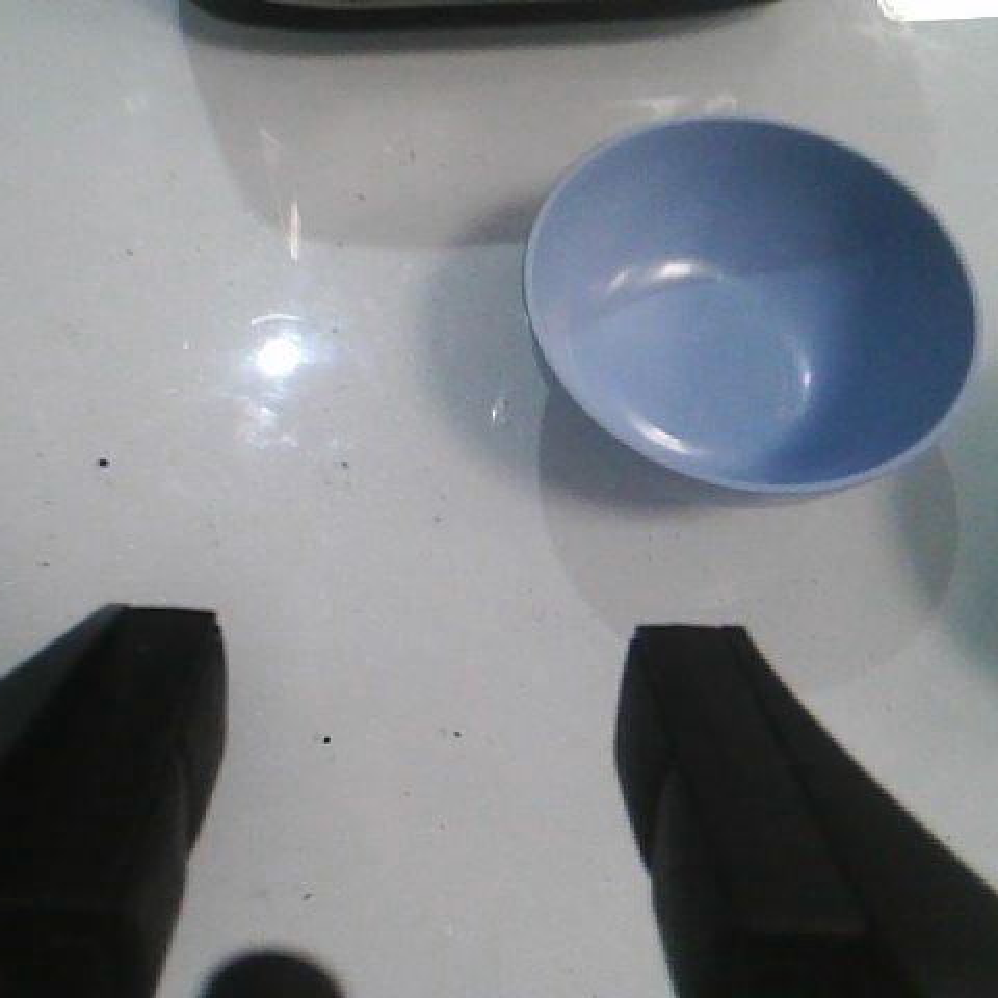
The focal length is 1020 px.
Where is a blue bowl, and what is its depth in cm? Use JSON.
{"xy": [749, 300], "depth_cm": 35.9}
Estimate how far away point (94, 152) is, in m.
0.388
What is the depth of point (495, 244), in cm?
37.6
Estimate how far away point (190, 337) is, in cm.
35.5
